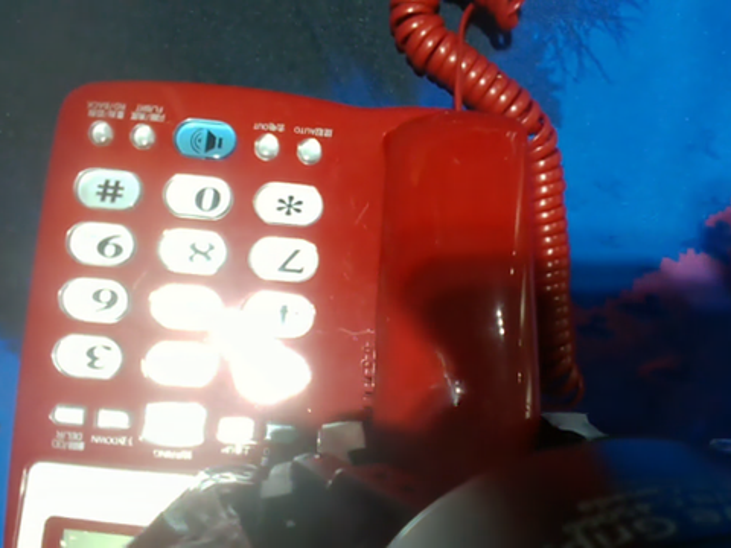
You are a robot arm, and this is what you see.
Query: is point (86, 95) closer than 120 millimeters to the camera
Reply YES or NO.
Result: NO
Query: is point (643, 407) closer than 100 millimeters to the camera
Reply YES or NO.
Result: NO
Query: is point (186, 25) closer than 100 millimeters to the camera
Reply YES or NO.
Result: NO
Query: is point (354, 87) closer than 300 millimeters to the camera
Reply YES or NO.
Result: YES
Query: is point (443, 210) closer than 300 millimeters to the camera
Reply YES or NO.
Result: YES
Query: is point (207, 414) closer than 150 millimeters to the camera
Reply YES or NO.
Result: NO
